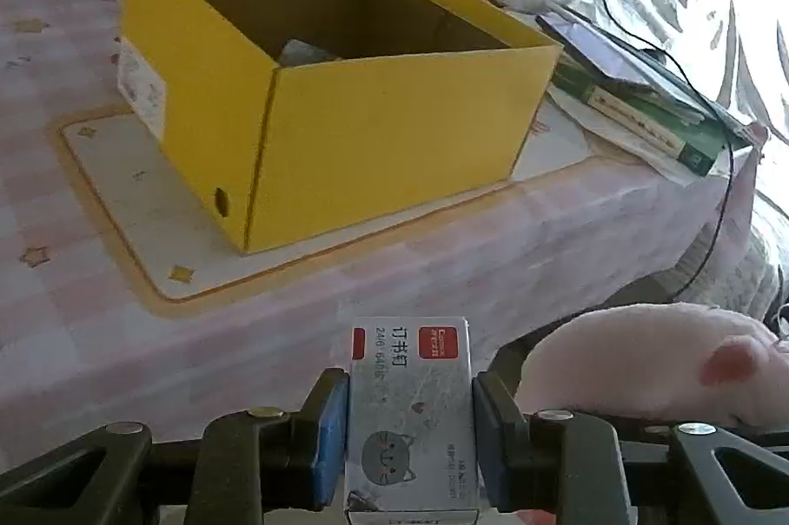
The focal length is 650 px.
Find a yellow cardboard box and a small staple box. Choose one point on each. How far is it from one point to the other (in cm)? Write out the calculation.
Yellow cardboard box: at (336, 108), depth ≈ 33.1 cm
Small staple box: at (410, 424), depth ≈ 12.4 cm
Difference in the image plane ≈ 10.9 cm
Depth difference = 33.1 - 12.4 = 20.7 cm
Distance = √(difference in the image plane² + depth difference²) = √(10.9² + 20.7²) = 23.4 cm
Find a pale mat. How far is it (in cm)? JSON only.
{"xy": [128, 212], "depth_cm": 36.1}
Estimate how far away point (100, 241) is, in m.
0.336
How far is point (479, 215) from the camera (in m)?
0.460
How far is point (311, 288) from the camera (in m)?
0.357
